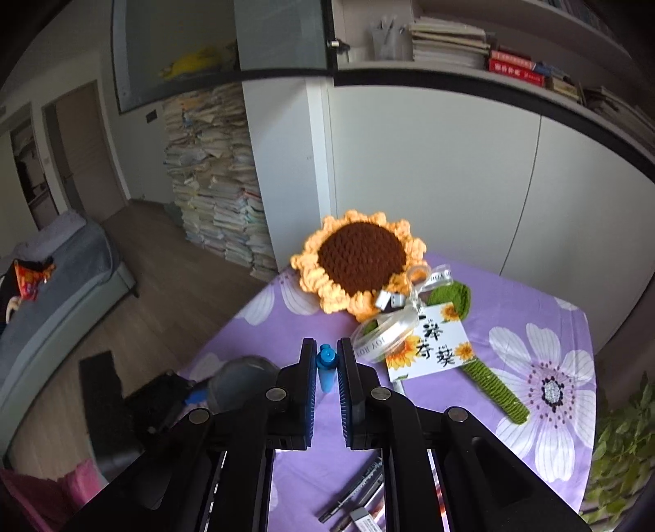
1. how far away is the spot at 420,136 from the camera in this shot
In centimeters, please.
As far as I can tell, the spot at 420,136 is 49.1 centimetres from the camera.
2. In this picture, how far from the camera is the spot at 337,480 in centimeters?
In camera coordinates, the spot at 337,480 has a depth of 19.5 centimetres.
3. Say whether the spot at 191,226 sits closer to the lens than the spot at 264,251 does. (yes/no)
No.
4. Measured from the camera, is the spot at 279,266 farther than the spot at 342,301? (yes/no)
Yes.
